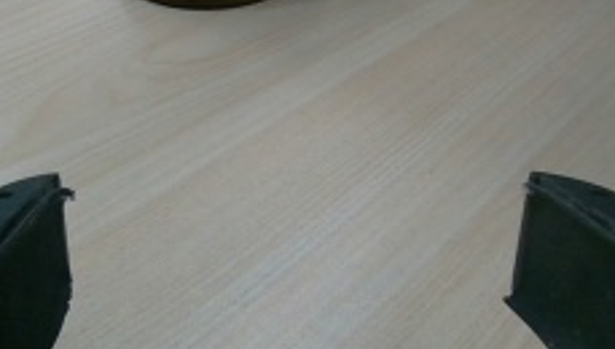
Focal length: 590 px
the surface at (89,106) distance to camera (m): 0.229
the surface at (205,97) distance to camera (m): 0.240
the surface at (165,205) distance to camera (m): 0.195
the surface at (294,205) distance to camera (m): 0.201
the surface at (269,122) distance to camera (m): 0.232
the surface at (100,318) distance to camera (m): 0.162
